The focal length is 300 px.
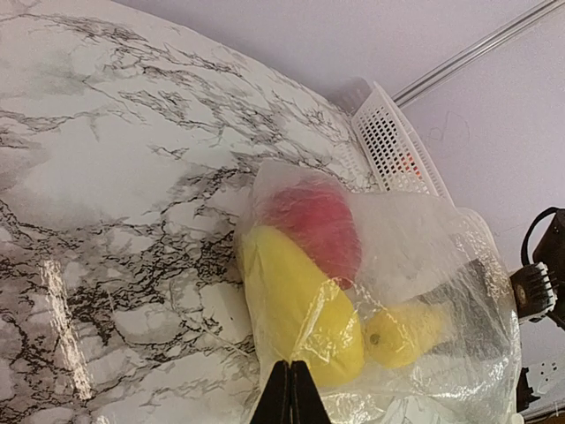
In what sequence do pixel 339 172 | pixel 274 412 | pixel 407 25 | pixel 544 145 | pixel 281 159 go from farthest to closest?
1. pixel 544 145
2. pixel 407 25
3. pixel 339 172
4. pixel 281 159
5. pixel 274 412

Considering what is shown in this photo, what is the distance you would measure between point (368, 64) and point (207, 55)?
0.401m

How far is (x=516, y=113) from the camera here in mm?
586

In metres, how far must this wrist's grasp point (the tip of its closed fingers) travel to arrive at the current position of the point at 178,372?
0.083

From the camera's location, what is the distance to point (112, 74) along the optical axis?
0.195m

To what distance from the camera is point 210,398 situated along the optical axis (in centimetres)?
14.5

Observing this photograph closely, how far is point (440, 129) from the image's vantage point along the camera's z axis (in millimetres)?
716

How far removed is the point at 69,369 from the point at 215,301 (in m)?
0.101

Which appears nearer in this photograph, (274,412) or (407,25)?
(274,412)

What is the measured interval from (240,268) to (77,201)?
0.390 feet

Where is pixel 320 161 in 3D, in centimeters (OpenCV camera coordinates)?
(4.6, -8.0, 41.4)

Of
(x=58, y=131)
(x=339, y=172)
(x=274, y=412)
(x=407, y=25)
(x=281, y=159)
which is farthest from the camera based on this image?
(x=407, y=25)

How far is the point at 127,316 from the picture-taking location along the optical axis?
135 mm

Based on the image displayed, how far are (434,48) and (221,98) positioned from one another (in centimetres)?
59.5

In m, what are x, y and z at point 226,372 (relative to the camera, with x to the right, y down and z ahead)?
(-0.037, 0.093, 0.162)

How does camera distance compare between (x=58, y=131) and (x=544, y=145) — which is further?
(x=544, y=145)

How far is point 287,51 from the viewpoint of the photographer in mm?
459

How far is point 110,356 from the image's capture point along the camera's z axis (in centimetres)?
11.8

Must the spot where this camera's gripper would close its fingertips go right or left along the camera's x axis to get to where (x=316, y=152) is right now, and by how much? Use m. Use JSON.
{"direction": "right", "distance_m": 0.039}

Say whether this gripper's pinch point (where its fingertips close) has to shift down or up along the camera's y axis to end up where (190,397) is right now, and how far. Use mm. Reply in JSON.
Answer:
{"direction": "down", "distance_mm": 45}

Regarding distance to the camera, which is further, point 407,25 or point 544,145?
point 544,145

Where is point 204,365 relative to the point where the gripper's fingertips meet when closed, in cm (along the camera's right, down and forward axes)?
(-5.0, 3.2, 6.1)

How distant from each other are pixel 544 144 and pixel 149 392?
0.883 meters

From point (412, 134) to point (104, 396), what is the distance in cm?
82.3

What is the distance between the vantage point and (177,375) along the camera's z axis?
139mm

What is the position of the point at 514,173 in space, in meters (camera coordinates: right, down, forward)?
(0.577, -0.113, 0.604)

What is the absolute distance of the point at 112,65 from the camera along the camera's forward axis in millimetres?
198
